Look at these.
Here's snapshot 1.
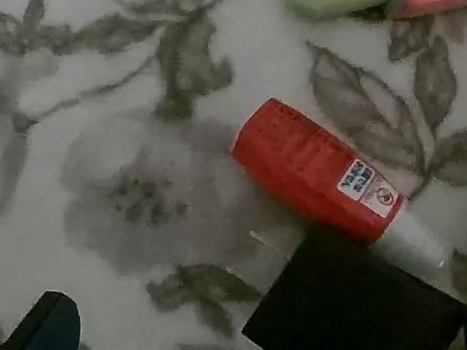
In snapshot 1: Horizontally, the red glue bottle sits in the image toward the right.
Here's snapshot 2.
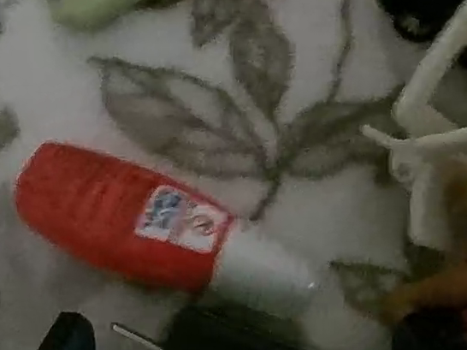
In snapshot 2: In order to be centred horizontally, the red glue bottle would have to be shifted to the right.
